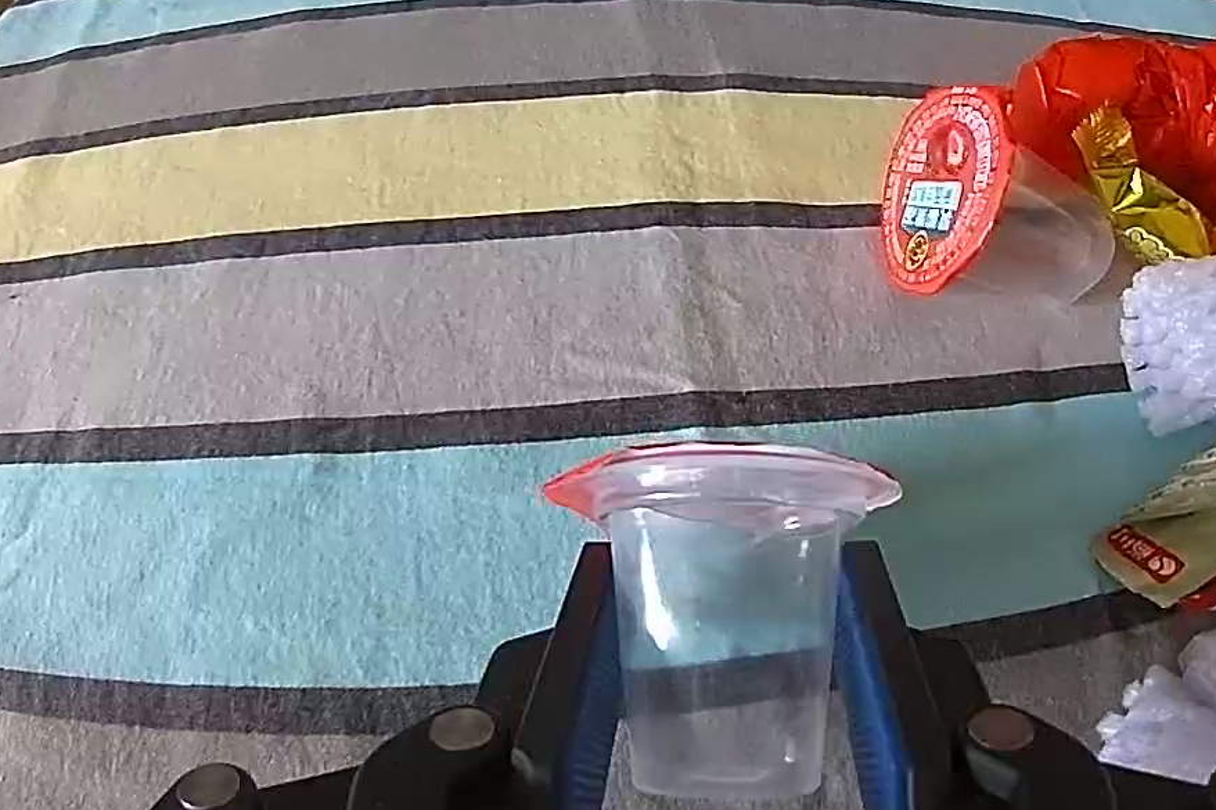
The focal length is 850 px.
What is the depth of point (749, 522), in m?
0.102
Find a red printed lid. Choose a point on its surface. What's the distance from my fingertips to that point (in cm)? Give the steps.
Where the fingertips would meet: pixel (734, 567), depth ~ 13.1 cm
Red printed lid: pixel (949, 173), depth ~ 16.9 cm
Forward = object depth - fingertip depth = 16.9 - 13.1 = 3.8 cm
Right of the fingertips ~ 4.4 cm
Down from the fingertips ~ -7.0 cm
Straight-line distance = sqrt(forward**2 + right**2 + down**2) = sqrt(3.8**2 + 4.4**2 + (-7.0)**2) = 9.1 cm
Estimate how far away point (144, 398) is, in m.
0.142
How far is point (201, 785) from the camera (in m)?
0.063
